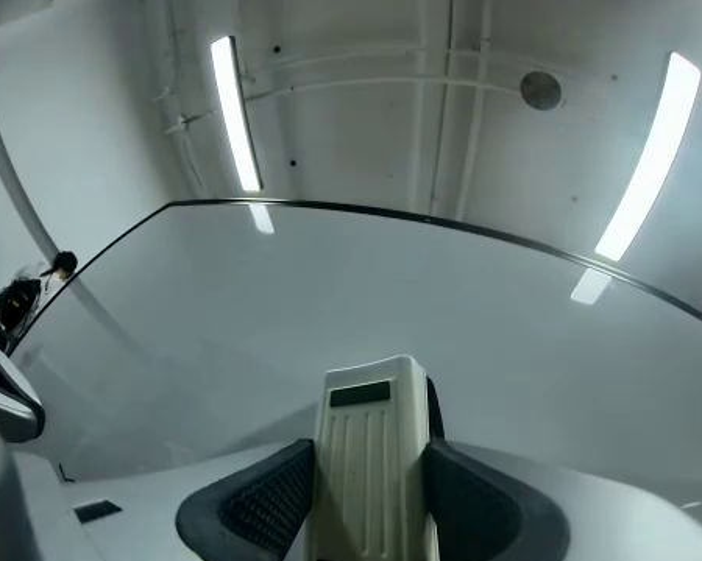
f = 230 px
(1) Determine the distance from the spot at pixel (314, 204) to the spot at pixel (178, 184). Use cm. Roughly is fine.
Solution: They're about 300 cm apart.
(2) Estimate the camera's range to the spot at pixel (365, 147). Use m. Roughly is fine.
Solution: Approximately 1.94 m.
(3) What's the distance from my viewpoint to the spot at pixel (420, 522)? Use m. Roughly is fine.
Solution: Close to 0.06 m.
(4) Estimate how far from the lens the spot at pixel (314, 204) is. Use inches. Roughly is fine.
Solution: The camera is 14 in from the spot at pixel (314, 204).
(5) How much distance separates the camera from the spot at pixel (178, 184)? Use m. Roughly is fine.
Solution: 2.43 m from the camera.
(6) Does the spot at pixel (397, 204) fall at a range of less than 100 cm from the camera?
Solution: No.
